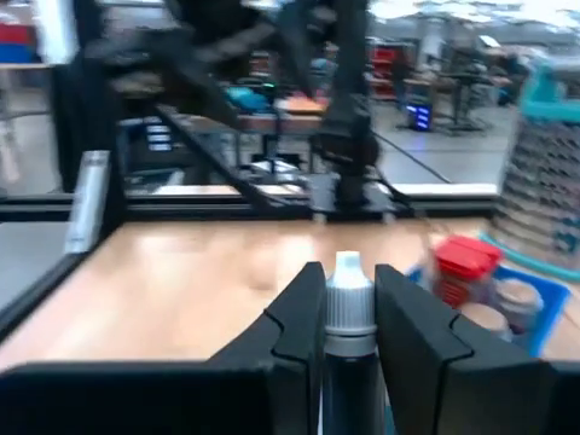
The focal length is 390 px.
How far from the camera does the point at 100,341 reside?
1.152ft

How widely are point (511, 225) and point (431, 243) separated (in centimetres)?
10.3

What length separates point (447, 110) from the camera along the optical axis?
503.1cm

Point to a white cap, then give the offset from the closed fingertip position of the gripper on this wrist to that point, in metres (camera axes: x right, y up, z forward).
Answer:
[346, 280], offset (-0.004, 0.002, -0.011)

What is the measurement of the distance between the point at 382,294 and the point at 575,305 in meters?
0.41

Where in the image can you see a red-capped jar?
(463, 266)

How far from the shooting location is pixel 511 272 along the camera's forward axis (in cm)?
33.4

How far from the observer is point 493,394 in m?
0.05

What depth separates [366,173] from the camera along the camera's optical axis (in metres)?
0.60

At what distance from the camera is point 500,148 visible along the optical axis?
15.662ft

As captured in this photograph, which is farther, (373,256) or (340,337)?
(373,256)

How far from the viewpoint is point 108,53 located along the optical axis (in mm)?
257

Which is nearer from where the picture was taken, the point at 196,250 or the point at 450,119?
the point at 196,250

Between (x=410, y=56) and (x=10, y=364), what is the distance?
529.6 centimetres

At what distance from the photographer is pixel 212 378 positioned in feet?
0.11

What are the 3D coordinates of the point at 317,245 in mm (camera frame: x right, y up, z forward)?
(38, -38, 530)

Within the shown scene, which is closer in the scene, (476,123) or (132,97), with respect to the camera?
(132,97)

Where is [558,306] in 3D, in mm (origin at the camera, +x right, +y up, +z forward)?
(206, -68, 285)

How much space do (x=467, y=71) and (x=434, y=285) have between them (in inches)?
208.39
